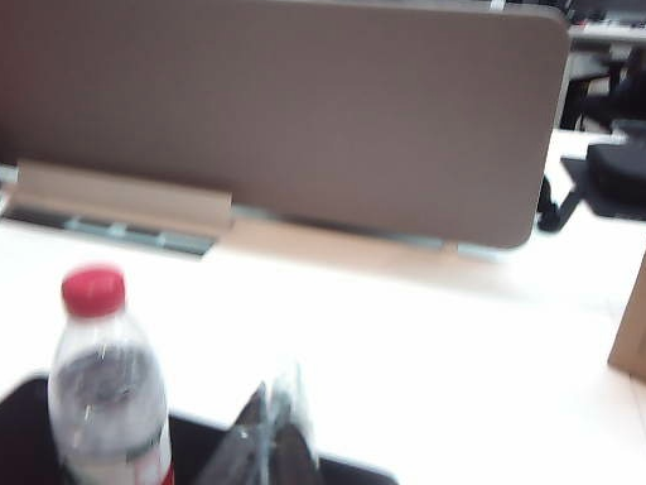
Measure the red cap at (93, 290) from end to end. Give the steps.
Actual size ≈ 2.7 cm
Endpoints: (93, 267), (93, 317)
Size in pixels = 317 - 267 = 50 px
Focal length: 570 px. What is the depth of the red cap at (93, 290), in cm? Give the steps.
Distance from the camera = focal length × actual size / size in pixels = 570 × 2.7 / 50 = 30.8 cm
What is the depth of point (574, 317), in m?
0.689
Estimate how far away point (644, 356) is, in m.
0.580
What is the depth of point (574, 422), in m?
0.533
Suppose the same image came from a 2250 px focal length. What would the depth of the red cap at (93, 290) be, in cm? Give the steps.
Distance from the camera = focal length × actual size / size in pixels = 2250 × 2.7 / 50 = 121.5 cm
